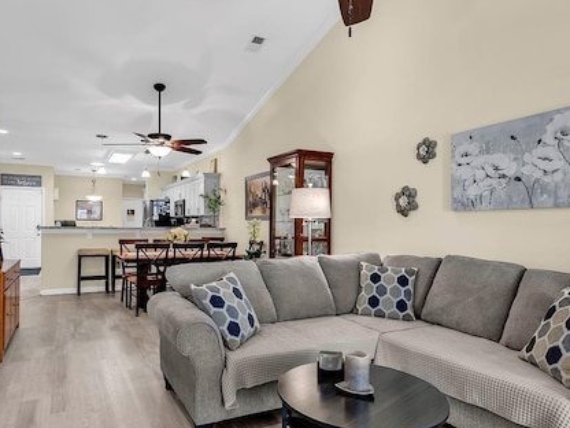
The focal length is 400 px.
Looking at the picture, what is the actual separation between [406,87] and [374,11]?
917mm

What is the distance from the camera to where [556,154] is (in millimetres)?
2807

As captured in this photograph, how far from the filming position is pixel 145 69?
4.89 metres

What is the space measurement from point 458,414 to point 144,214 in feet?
32.8

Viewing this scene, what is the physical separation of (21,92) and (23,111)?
77cm

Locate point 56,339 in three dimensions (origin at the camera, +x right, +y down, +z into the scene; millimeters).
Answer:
(-2307, 1267, 3841)

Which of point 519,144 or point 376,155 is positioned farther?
point 376,155

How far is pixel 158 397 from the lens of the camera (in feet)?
8.70

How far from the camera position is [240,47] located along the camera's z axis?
16.0 feet

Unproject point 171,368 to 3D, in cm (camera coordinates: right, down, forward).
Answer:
(-75, 101, 256)

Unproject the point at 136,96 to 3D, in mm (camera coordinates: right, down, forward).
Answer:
(-2090, -1632, 5529)

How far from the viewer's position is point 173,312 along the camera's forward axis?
230 cm

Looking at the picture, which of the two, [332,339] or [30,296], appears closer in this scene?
[332,339]

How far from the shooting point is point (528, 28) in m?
2.98

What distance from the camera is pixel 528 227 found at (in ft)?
9.73

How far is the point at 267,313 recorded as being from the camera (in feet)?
9.50

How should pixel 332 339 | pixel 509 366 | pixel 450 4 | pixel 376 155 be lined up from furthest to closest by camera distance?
pixel 376 155, pixel 450 4, pixel 332 339, pixel 509 366

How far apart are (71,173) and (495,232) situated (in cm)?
1043

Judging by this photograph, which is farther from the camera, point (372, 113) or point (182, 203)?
point (182, 203)

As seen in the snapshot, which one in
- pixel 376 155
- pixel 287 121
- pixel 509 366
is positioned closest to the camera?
pixel 509 366

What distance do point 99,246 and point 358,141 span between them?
4.63m

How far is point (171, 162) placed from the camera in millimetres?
9578

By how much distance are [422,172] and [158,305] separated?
2518 mm
